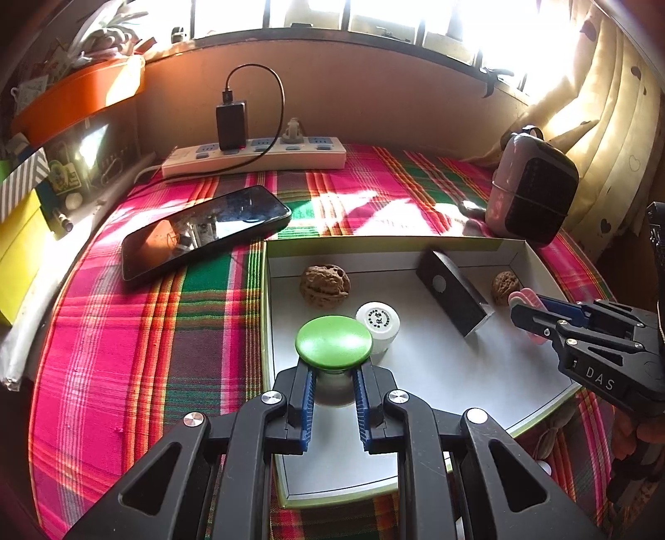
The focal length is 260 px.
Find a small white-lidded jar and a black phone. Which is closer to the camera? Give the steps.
Small white-lidded jar: pixel (378, 324), depth ~ 14.3 cm
Black phone: pixel (203, 231), depth ~ 19.7 cm
Compare the depths: 14.3 < 19.7
Closer: small white-lidded jar
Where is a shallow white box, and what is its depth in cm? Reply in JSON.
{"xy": [457, 386], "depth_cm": 13.9}
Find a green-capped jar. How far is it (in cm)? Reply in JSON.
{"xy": [333, 342], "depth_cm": 10.5}
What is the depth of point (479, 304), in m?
0.149
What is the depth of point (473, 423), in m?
0.061
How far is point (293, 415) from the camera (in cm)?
7.3
